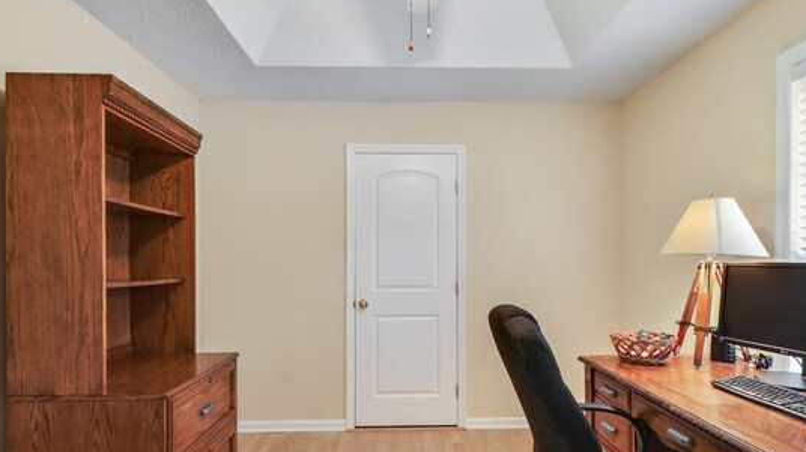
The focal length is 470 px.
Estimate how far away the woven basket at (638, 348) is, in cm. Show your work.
Edge pixels: (611, 344), (676, 344)
Physical size ~ 28.1 cm
Size in pixels = 676 - 611 = 65 px
Depth = focal length * physical size / size in pixels = 470 * 28.1 / 65 = 203.2 cm
